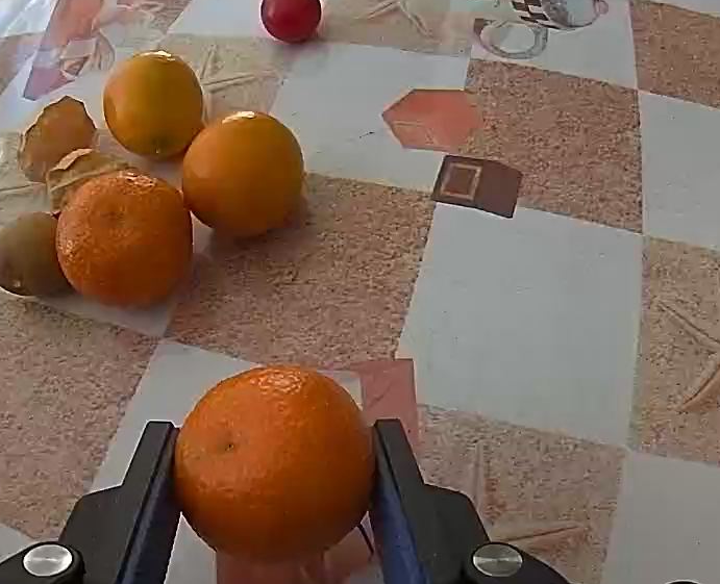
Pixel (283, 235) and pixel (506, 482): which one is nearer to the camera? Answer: Pixel (506, 482).
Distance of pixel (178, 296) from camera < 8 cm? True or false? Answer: False.
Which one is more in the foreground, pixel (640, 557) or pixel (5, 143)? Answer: Pixel (640, 557).
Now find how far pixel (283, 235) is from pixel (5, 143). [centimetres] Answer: 12.6 cm.
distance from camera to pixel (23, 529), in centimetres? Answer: 14.1 cm.
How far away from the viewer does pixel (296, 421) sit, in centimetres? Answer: 9.9 cm.
